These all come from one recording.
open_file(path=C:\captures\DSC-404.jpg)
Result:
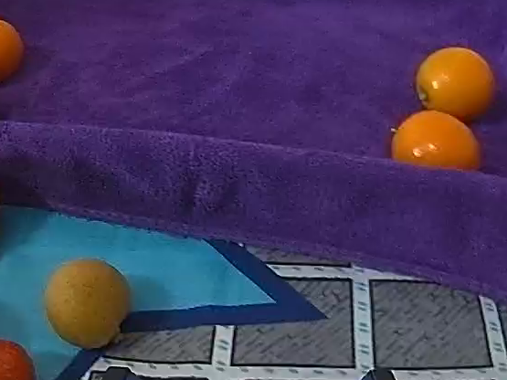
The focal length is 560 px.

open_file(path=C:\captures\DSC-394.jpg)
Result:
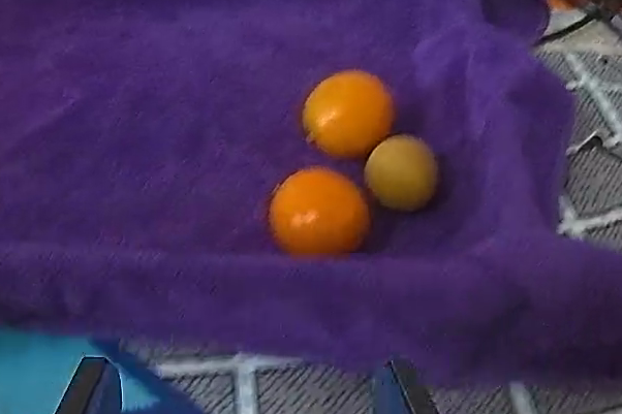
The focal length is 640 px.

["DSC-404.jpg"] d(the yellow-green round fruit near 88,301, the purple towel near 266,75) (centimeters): 15
